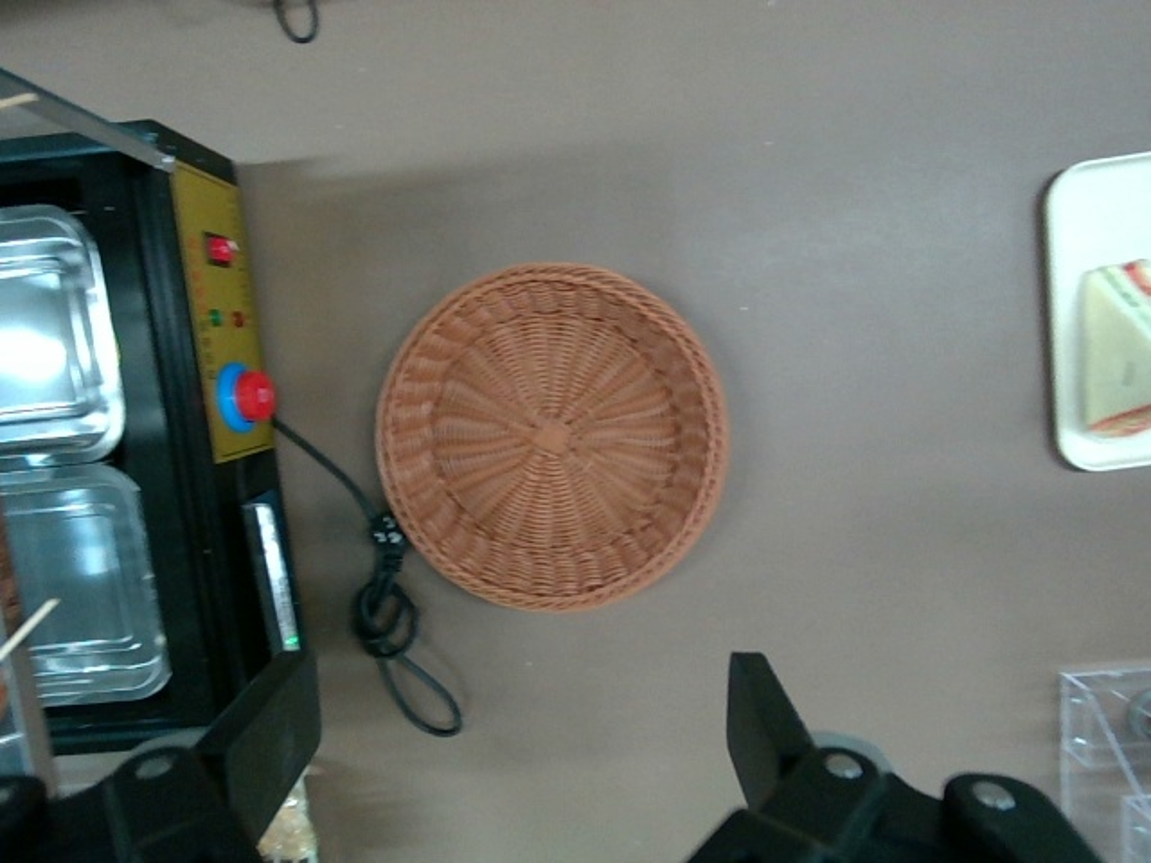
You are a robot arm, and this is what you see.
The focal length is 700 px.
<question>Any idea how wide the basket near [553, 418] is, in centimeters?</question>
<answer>29.2cm wide.</answer>
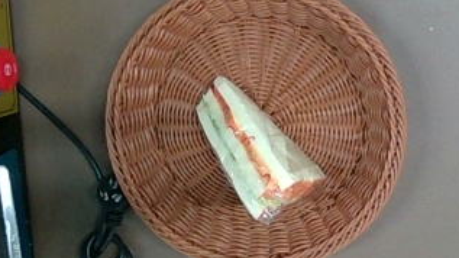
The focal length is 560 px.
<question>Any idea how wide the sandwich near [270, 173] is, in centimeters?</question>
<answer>6.6cm wide.</answer>
